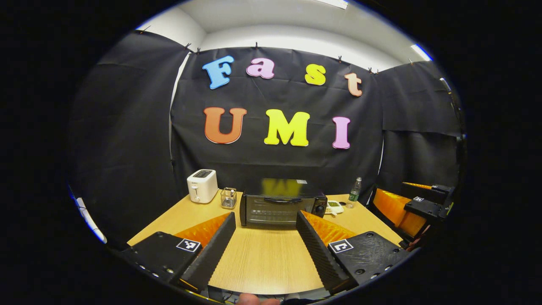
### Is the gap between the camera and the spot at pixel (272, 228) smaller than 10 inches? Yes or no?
No

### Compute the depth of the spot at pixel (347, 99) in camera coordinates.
93.0 centimetres

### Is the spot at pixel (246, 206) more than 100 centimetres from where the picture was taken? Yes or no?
No

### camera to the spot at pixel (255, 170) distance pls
96.1 centimetres

